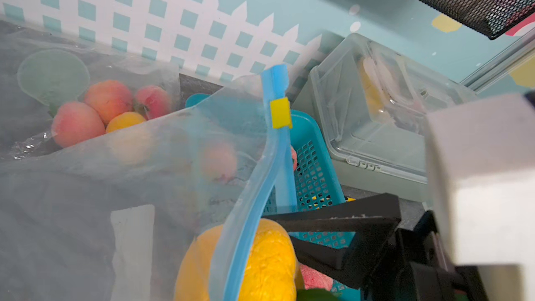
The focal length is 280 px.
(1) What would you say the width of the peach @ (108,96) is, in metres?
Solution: I'd estimate 0.063m.
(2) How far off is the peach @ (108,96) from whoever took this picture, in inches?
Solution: The peach @ (108,96) sits about 17.0in away.
